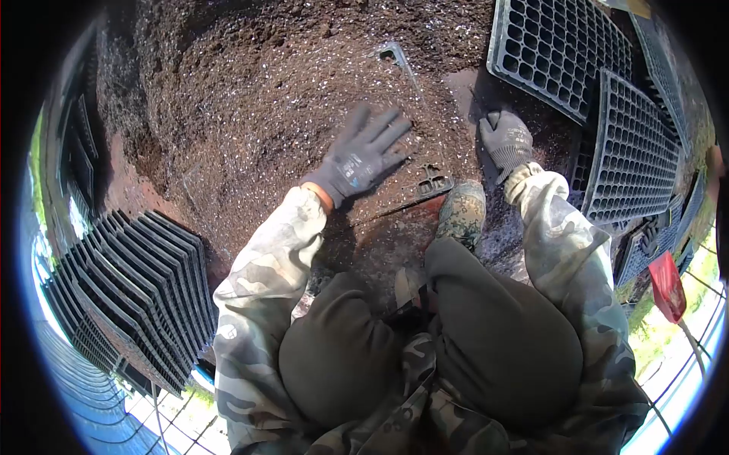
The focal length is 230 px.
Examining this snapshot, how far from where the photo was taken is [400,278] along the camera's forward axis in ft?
1.617

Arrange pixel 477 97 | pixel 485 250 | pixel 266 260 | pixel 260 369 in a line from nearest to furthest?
pixel 260 369, pixel 266 260, pixel 477 97, pixel 485 250

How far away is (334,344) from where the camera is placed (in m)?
0.190

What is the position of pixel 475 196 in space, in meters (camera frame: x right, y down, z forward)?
(0.179, -0.061, 0.404)

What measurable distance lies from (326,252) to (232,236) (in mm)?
229

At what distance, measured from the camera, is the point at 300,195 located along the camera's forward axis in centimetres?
30.9

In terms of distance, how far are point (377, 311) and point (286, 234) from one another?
0.423 metres

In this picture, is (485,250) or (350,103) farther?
(485,250)

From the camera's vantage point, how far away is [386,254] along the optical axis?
529 mm

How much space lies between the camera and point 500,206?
456 mm

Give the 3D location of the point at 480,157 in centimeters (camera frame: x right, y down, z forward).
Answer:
(19.6, -13.7, 40.4)

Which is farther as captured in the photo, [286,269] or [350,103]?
[350,103]

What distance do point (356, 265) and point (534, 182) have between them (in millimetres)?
416

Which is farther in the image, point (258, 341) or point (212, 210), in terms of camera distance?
point (212, 210)

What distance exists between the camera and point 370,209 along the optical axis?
1.382 ft

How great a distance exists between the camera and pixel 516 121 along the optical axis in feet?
0.943

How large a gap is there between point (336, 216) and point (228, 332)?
281 mm

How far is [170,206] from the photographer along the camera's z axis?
1.567 ft

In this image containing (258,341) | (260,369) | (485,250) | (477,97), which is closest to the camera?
(260,369)

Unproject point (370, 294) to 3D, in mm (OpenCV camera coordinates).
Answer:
(-21, 172, 597)

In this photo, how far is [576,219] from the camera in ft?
0.713

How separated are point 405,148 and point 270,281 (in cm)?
26.4

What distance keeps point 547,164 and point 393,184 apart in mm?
347
